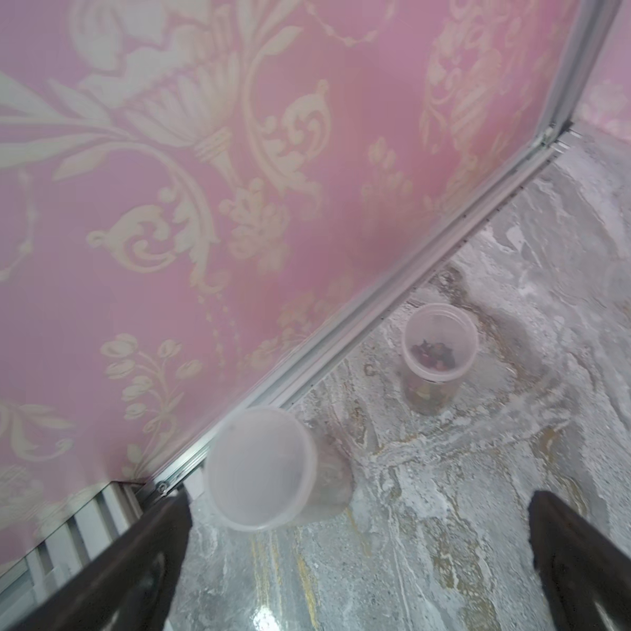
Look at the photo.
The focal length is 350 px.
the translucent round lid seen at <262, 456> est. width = 2.2 inches
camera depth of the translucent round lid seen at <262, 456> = 7.0 inches
